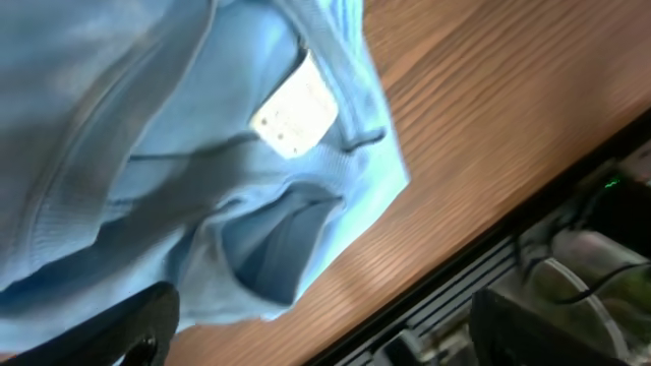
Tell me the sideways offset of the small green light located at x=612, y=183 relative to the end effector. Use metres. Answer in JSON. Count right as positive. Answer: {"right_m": 0.260}
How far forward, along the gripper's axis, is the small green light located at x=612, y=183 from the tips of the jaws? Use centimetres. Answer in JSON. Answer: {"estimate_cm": 19.7}
